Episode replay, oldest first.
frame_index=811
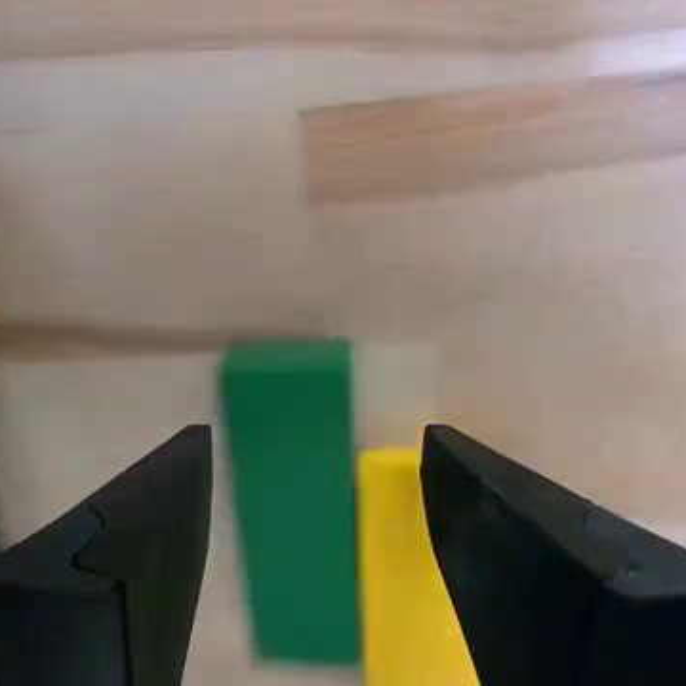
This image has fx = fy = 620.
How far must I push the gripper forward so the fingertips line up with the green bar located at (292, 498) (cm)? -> 2.1 cm
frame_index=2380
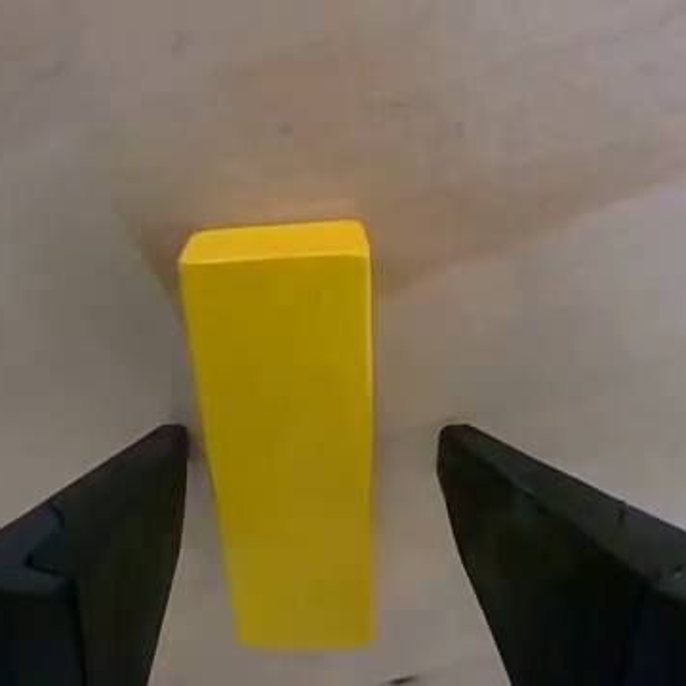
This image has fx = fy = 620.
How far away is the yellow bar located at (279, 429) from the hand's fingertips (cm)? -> 2.0 cm
